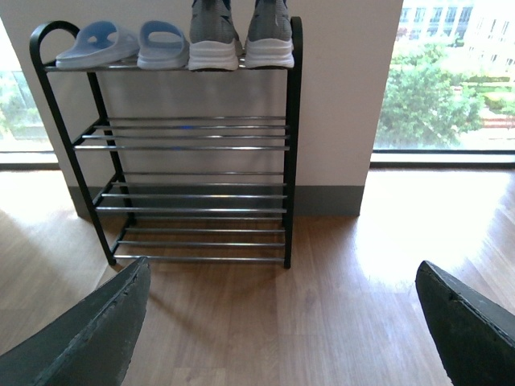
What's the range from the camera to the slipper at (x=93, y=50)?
0.588m
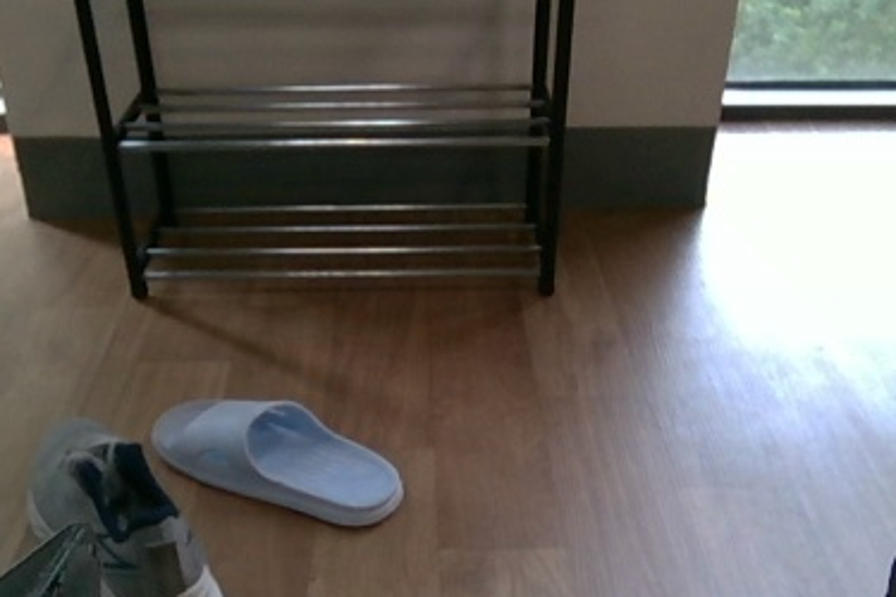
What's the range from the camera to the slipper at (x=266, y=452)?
0.832m
